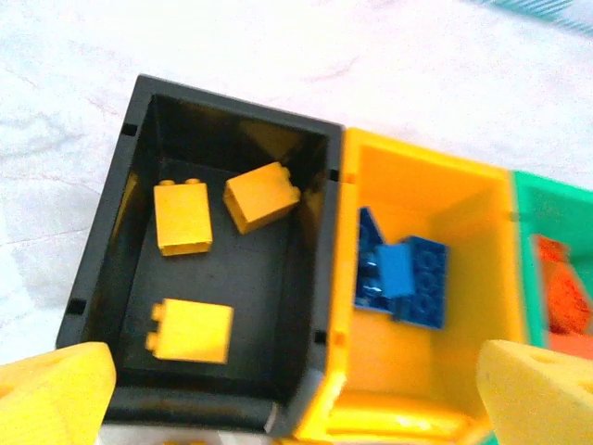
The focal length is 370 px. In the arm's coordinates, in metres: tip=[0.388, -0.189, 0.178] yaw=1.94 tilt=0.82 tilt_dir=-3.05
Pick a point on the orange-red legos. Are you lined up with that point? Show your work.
Orange-red legos: pixel (562, 297)
Going straight down, the gripper lands at: (226, 352)
Offset right in the picture ~ 0.222 m
Offset up in the picture ~ 0.033 m
Picture right, in the arm's axes = (cos(yaw), sin(yaw)) = (cos(1.94), sin(1.94)) = (-0.361, 0.933)
Picture up, in the arm's axes = (-sin(yaw), cos(yaw)) = (-0.933, -0.361)
Move = offset right * picture right + offset up * picture up = 0.222 * (-0.361, 0.933) + 0.033 * (-0.933, -0.361) = (-0.111, 0.195) m
Goal = tip + move = (0.388, -0.189) + (-0.111, 0.195) = (0.277, 0.006) m
Length of the move = sqrt((-0.111)**2 + 0.195**2) = 0.224 m
Lined up (within 0.02 m)? 0.224 >= 0.02, so no
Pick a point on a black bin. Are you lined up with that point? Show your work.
Black bin: pixel (103, 260)
Going straight down, the gripper lands at: (226, 352)
Offset right in the picture ~ -0.065 m
Offset up in the picture ~ 0.041 m
Picture right, in the arm's axes = (cos(yaw), sin(yaw)) = (cos(1.94), sin(1.94)) = (-0.361, 0.933)
Picture up, in the arm's axes = (-sin(yaw), cos(yaw)) = (-0.933, -0.361)
Move = offset right * picture right + offset up * picture up = -0.065 * (-0.361, 0.933) + 0.041 * (-0.933, -0.361) = (-0.015, -0.075) m
Goal = tip + move = (0.388, -0.189) + (-0.015, -0.075) = (0.373, -0.264) m
Length of the move = sqrt((-0.015)**2 + (-0.075)**2) = 0.076 m
Lined up (within 0.02 m)? 0.076 >= 0.02, so no
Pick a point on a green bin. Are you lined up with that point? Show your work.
Green bin: pixel (556, 198)
Going straight down, the gripper lands at: (226, 352)
Offset right in the picture ~ 0.214 m
Offset up in the picture ~ 0.097 m
Picture right, in the arm's axes = (cos(yaw), sin(yaw)) = (cos(1.94), sin(1.94)) = (-0.361, 0.933)
Picture up, in the arm's axes = (-sin(yaw), cos(yaw)) = (-0.933, -0.361)
Move = offset right * picture right + offset up * picture up = 0.214 * (-0.361, 0.933) + 0.097 * (-0.933, -0.361) = (-0.168, 0.165) m
Goal = tip + move = (0.388, -0.189) + (-0.168, 0.165) = (0.220, -0.024) m
Length of the move = sqrt((-0.168)**2 + 0.165**2) = 0.235 m
Lined up (within 0.02 m)? 0.235 >= 0.02, so no
